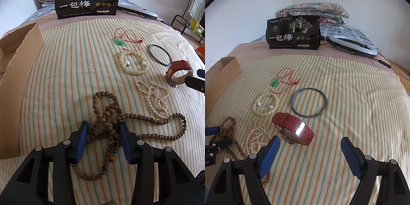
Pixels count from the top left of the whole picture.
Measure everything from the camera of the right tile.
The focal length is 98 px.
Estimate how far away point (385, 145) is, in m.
0.139
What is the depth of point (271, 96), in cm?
20.2
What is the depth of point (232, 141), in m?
0.145
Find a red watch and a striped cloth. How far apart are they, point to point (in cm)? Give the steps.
Red watch: at (292, 127), depth ~ 11.2 cm
Striped cloth: at (356, 95), depth ~ 20.1 cm
Difference in the image plane ~ 13.6 cm
Depth difference = 20.1 - 11.2 = 8.9 cm
Straight-line distance = sqrt(difference in the image plane**2 + depth difference**2) = sqrt(13.6**2 + 8.9**2) = 16.3 cm
